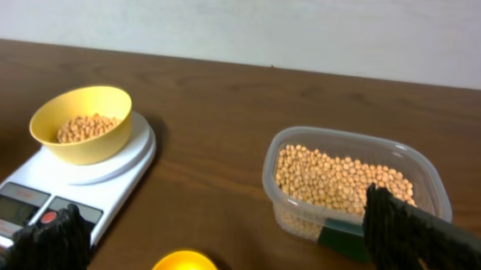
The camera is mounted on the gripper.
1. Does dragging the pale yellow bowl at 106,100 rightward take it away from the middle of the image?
No
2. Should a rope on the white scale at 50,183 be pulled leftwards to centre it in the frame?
No
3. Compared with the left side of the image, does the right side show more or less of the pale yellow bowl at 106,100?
Less
